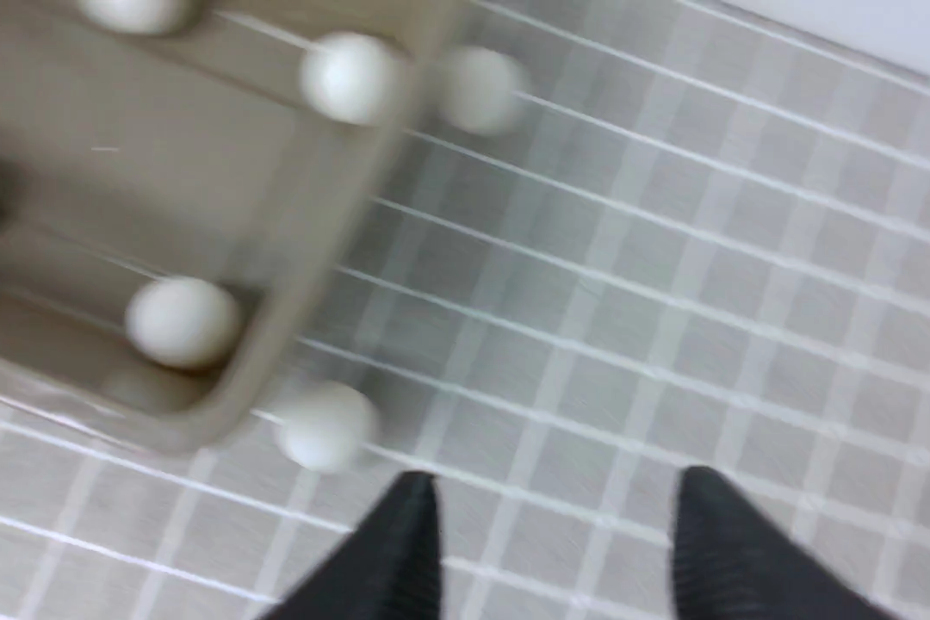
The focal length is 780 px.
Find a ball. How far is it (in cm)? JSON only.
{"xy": [184, 321], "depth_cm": 34.1}
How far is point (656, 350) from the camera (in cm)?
39.7
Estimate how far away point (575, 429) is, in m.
0.388
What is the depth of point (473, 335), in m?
0.389
